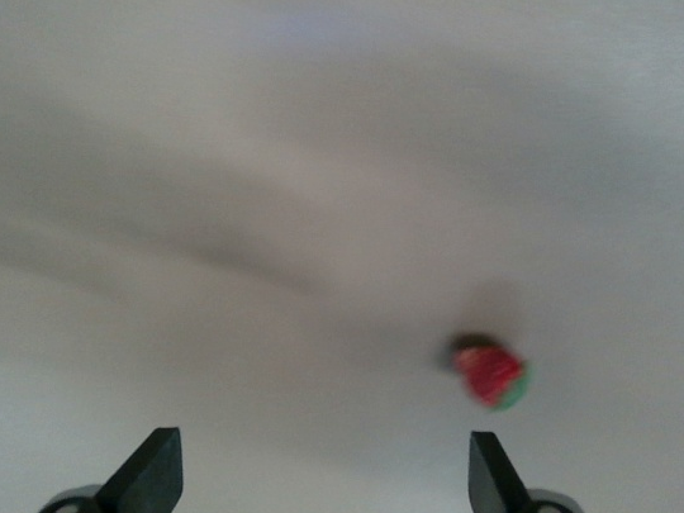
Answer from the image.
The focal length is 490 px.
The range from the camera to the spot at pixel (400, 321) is 239 mm.
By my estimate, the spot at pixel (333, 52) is 179 mm from the camera.
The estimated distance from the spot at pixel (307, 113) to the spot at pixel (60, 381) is 189 mm.
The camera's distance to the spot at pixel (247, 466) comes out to 288 mm.
